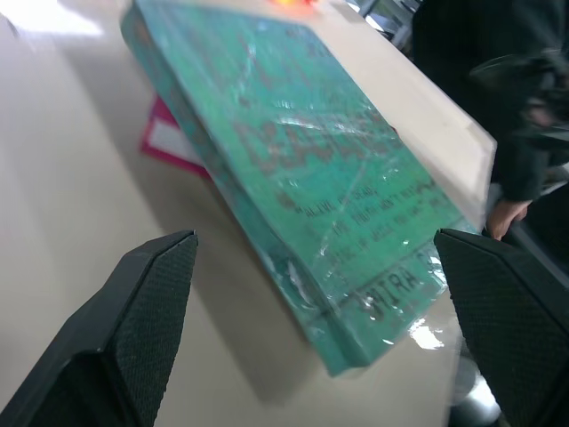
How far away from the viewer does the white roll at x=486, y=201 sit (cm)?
can't see any white roll
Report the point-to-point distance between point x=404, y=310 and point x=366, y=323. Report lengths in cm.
2.6
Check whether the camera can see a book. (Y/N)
Y
